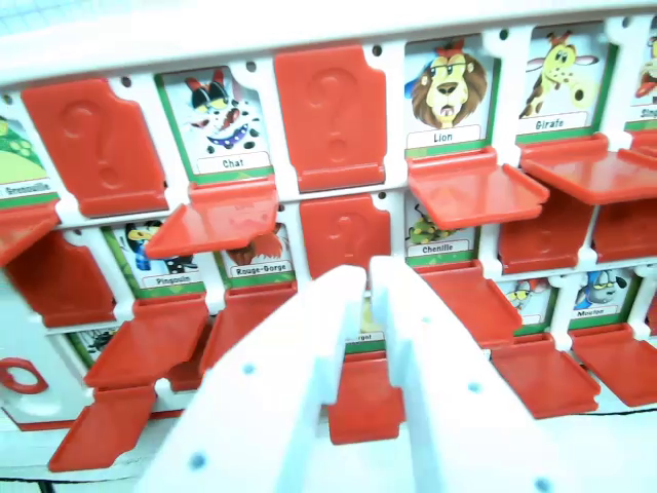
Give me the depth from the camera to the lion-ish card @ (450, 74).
10 cm.

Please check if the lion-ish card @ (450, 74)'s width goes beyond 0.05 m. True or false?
False.

